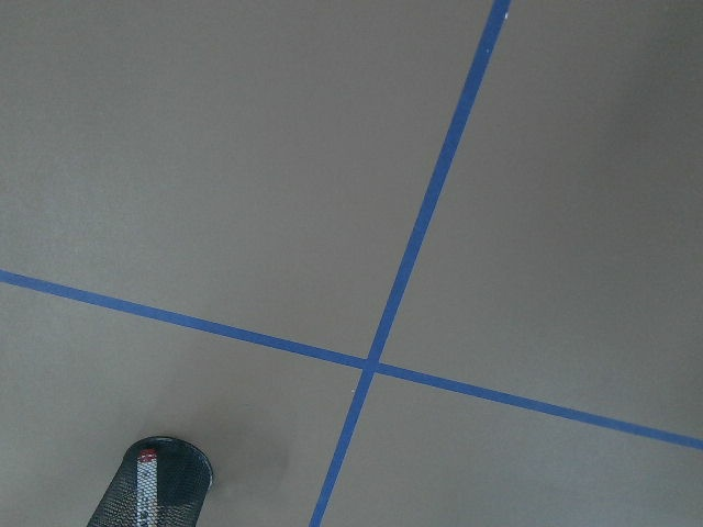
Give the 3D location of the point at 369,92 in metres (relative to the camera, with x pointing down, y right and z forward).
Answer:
(-0.114, 0.012, 0.335)

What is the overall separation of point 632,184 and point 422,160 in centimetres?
14.9

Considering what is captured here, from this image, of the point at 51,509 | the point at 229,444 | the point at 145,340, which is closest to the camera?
the point at 145,340

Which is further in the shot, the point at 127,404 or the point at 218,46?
the point at 127,404

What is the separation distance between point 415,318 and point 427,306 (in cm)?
1.4

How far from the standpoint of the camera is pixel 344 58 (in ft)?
1.073

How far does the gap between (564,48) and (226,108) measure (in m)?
0.221

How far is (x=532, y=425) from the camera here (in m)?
0.440

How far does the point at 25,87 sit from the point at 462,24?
11.30 inches

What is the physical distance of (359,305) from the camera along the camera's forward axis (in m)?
0.396

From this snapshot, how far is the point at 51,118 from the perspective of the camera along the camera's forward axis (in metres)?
0.343

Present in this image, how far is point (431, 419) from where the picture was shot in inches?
17.29

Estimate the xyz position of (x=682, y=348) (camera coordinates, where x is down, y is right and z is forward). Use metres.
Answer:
(0.067, 0.266, 0.408)

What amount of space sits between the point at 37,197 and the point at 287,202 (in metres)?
0.179

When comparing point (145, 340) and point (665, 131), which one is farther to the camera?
point (145, 340)

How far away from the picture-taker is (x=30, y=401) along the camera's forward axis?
43.7 centimetres

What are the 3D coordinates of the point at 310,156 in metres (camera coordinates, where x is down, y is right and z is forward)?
(-0.075, -0.028, 0.352)

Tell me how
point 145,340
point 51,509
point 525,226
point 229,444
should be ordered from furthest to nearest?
1. point 51,509
2. point 229,444
3. point 145,340
4. point 525,226

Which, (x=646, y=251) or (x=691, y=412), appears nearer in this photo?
(x=646, y=251)

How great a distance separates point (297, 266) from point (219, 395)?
0.458 ft

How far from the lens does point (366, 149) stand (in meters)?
0.350

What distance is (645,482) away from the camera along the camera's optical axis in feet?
1.518

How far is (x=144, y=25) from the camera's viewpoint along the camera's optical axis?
1.050 feet
